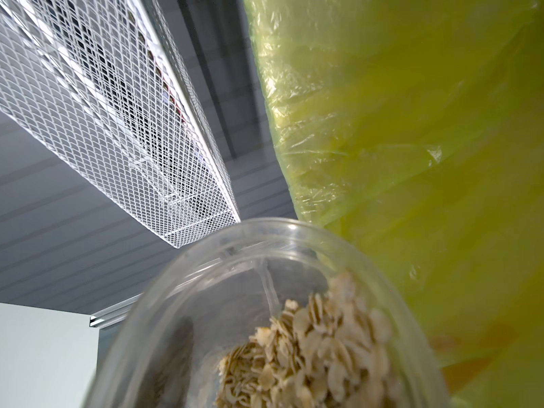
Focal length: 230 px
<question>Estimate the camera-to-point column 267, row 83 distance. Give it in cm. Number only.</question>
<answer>14.3</answer>
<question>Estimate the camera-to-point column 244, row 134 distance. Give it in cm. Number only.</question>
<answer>38.6</answer>
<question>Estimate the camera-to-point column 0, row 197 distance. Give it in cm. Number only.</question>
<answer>32.3</answer>
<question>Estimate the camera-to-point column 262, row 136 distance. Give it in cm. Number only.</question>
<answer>40.0</answer>
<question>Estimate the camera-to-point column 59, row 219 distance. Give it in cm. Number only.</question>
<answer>39.3</answer>
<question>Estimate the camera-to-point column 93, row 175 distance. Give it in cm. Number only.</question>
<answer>19.7</answer>
